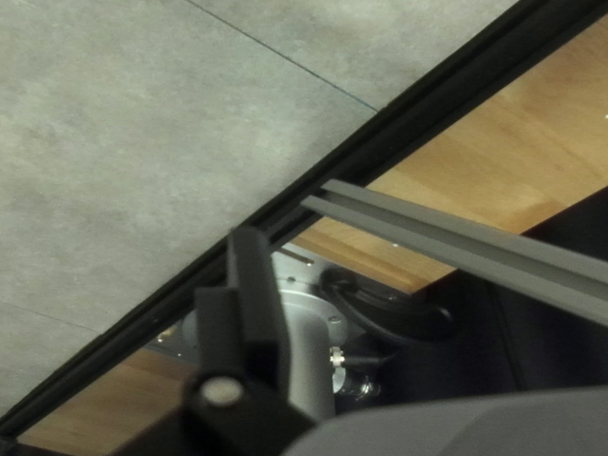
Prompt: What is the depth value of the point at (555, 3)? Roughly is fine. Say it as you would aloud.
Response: thirty-one centimetres

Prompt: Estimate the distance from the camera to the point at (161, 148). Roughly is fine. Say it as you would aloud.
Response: thirty-nine centimetres

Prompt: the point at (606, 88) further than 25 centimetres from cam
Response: yes

